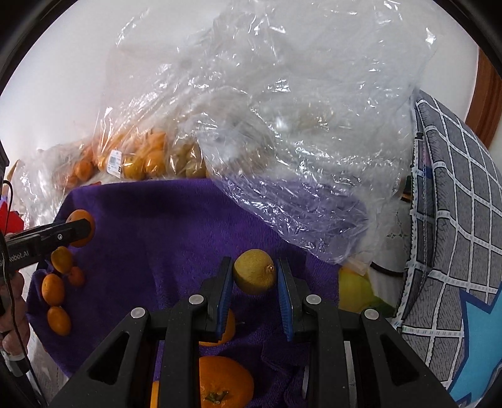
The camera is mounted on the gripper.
The horizontal direction the towel near (162, 237) must move in the image to reach the greenish-yellow fruit near (255, 274) is right.
Along the image's vertical axis, the greenish-yellow fruit near (255, 274) is displaced from the large orange near (227, 378) in this direction: up.
toward the towel near (162, 237), the camera-relative depth direction for the greenish-yellow fruit near (255, 274): farther
The translation of the large orange near (227, 378) that puts it where the towel near (162, 237) is, in camera coordinates, is 7 centimeters left, 6 centimeters up and 9 centimeters forward.
